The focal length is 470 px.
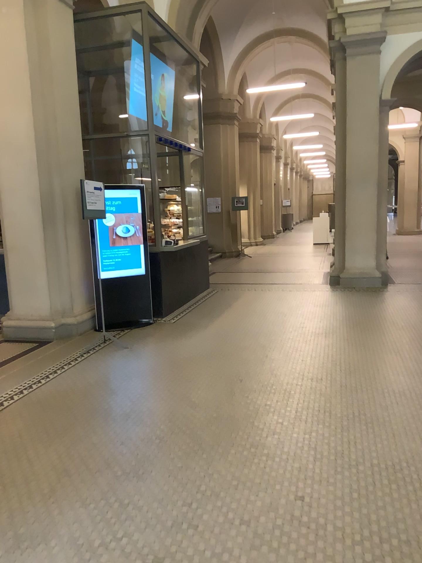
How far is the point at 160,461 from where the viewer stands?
2770 millimetres

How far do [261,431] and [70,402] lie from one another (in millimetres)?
1543

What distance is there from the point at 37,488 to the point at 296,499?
1398 mm

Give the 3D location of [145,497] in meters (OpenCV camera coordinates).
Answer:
(-0.35, 1.13, 2.43)

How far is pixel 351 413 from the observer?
3305 millimetres

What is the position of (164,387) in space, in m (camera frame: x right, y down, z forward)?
(-0.39, 0.90, 3.92)

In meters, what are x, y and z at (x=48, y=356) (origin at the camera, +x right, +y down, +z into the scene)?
(-1.70, 0.79, 4.86)

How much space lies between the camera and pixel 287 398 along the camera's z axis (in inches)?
142

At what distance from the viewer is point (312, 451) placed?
283 cm

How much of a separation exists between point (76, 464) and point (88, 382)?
1.35 metres

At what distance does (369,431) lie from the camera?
3.04 m

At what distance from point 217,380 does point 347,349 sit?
144cm

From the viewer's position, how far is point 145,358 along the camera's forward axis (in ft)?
15.3

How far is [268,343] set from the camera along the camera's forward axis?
4.98 metres

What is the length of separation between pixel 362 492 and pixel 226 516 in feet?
2.36

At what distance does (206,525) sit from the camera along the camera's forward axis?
86.8 inches

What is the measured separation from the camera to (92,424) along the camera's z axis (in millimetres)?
3273
